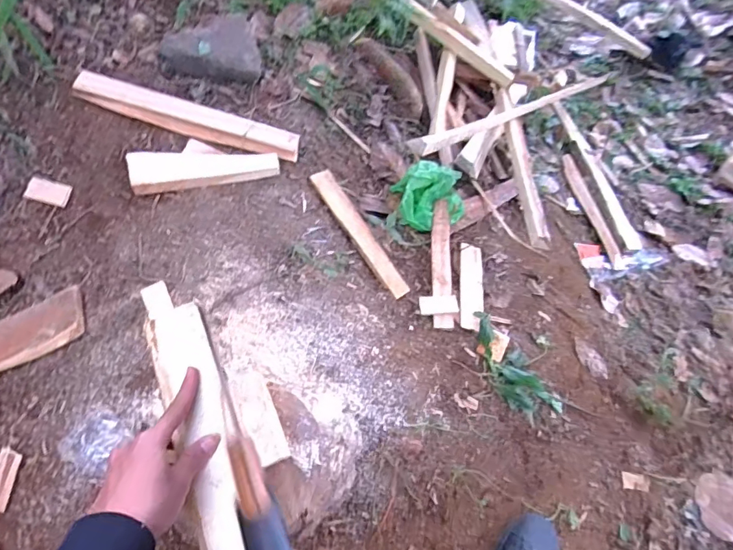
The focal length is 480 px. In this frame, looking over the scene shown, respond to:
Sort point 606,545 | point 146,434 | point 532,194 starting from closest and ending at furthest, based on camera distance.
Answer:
point 146,434, point 606,545, point 532,194

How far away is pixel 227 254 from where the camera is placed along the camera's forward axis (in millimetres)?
804

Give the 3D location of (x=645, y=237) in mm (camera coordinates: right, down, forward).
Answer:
(792, -108, 1379)

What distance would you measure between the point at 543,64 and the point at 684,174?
583 millimetres

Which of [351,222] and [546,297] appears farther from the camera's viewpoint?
[546,297]

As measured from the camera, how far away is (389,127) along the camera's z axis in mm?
1111

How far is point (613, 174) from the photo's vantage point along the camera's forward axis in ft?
4.871

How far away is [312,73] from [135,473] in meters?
0.849

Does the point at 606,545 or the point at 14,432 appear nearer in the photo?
the point at 14,432

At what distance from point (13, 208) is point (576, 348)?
107.3cm

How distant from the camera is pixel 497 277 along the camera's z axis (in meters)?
1.028

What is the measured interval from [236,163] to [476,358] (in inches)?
22.18

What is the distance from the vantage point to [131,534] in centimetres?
34.9

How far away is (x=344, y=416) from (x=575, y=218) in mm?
963

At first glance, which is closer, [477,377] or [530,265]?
[477,377]

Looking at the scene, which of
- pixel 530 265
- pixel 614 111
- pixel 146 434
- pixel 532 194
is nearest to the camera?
pixel 146 434

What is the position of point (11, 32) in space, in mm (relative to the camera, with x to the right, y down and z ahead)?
(-635, -433, 867)

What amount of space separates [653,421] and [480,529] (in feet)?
1.471

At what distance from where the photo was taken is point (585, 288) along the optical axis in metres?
1.142

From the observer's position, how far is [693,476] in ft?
3.097

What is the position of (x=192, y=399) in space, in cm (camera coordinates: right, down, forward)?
(-17.1, 12.3, 47.9)

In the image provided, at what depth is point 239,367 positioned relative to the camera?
0.535 meters

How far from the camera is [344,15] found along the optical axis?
43.66 inches
